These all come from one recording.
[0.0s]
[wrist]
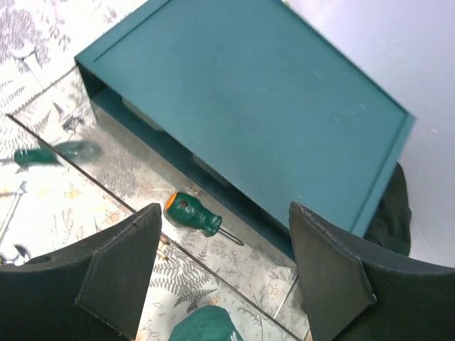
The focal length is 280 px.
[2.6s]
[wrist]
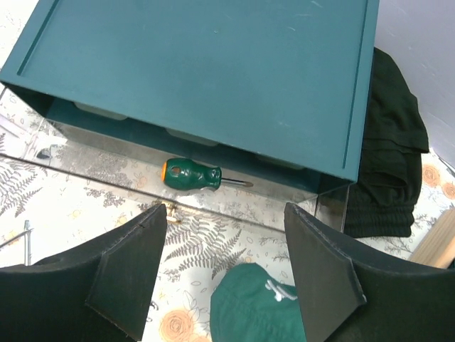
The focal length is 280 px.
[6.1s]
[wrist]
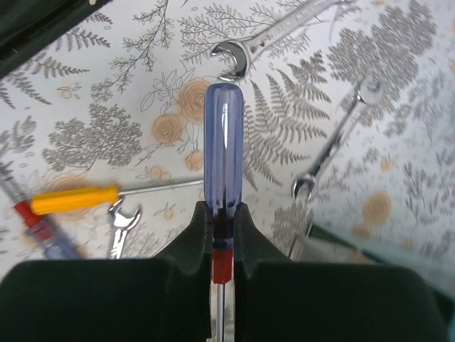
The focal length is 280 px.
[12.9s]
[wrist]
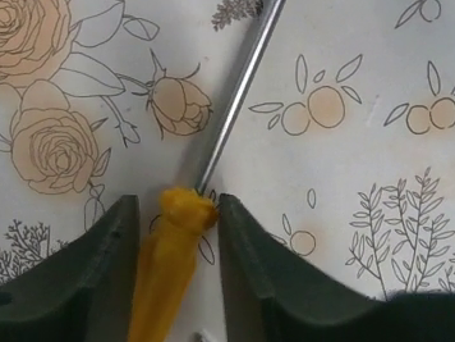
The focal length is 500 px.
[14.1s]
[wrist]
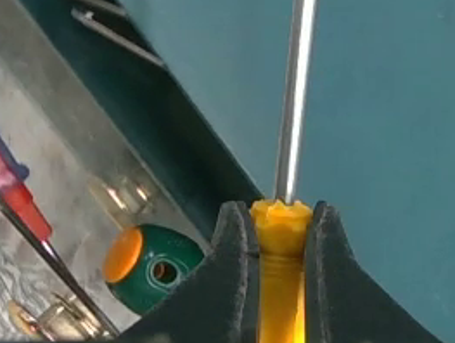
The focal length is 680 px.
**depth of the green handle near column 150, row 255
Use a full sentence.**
The green handle near column 150, row 255 is at a depth of 251 millimeters.

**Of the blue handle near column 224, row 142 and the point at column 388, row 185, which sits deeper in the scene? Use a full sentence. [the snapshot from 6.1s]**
Of the pair the blue handle near column 224, row 142 and the point at column 388, row 185, the one farther out is the point at column 388, row 185.

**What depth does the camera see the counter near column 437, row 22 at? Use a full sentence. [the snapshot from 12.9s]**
The counter near column 437, row 22 is at a depth of 152 millimeters.

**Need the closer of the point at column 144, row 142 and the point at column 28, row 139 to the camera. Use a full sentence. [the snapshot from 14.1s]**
In the depth comparison of the point at column 144, row 142 and the point at column 28, row 139, the closer one is the point at column 144, row 142.

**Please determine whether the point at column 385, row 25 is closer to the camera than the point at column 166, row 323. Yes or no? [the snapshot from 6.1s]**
No

